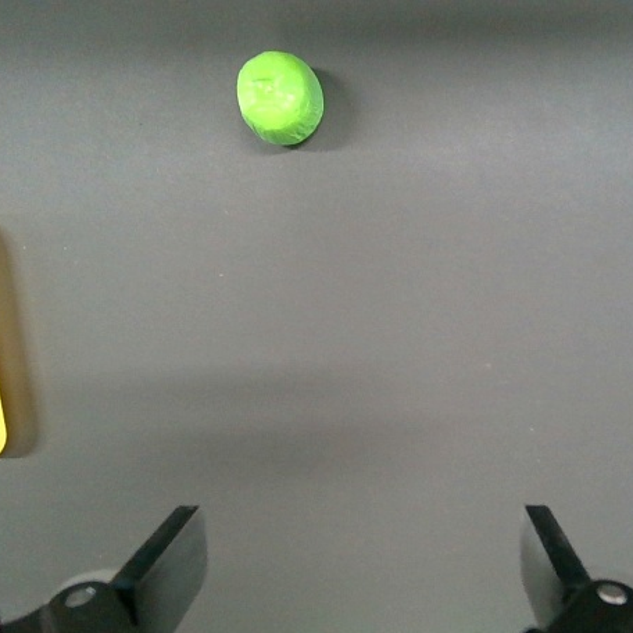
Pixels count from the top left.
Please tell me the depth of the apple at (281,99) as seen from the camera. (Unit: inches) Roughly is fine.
18 inches

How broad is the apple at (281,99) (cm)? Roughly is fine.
8 centimetres

